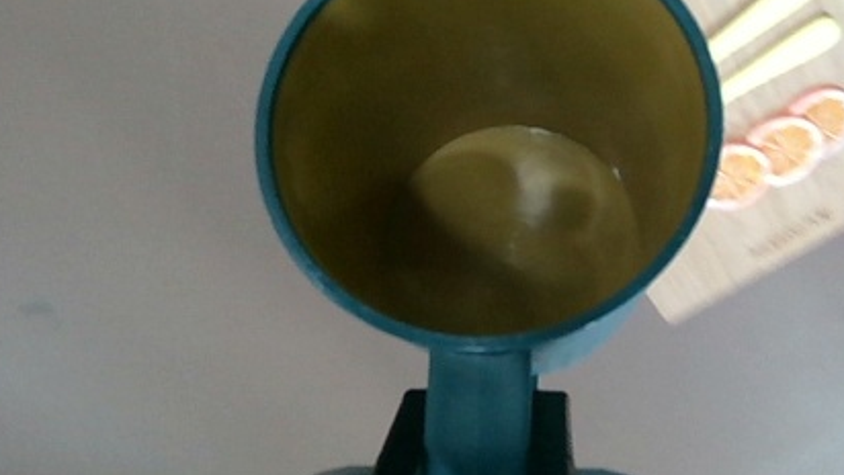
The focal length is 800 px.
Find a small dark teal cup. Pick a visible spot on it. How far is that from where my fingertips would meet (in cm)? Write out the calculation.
Where the fingertips would meet: at (483, 466), depth: about 16.4 cm
Small dark teal cup: at (492, 105), depth: about 18.7 cm
Ahead = object depth - fingertip depth = 18.7 - 16.4 = 2.3 cm
Right of the fingertips: about 0.1 cm
Down from the fingertips: about -7.7 cm
Distance = sqrt(ahead^2 + right^2 + down^2) = sqrt(2.3^2 + 0.1^2 + (-7.7)^2) = 8.0 cm
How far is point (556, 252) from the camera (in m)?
0.188
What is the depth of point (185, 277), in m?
0.554
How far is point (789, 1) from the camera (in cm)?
50.8
